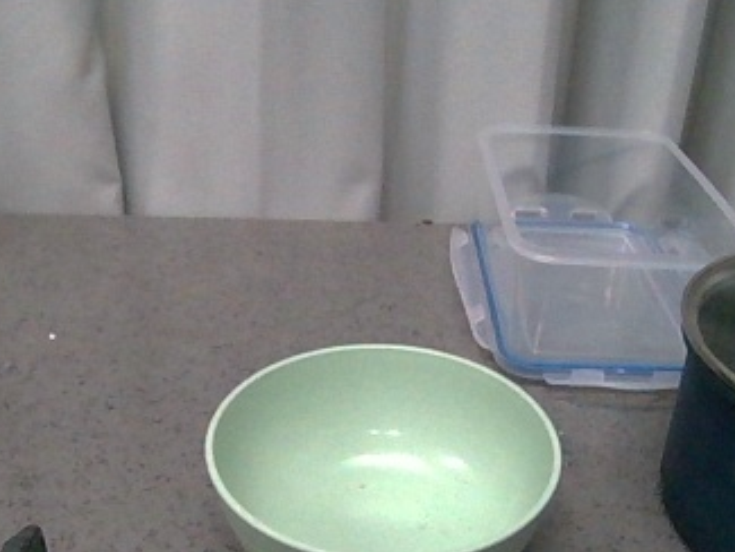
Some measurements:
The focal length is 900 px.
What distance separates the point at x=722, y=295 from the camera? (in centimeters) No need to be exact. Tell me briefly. Approximately 40 cm.
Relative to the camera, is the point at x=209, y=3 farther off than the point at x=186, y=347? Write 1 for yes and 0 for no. 1
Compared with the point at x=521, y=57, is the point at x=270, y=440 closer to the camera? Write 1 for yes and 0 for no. 1
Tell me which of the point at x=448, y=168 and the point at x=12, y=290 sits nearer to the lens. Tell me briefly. Closer: the point at x=12, y=290
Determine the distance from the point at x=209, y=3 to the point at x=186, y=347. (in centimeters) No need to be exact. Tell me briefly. approx 25 cm
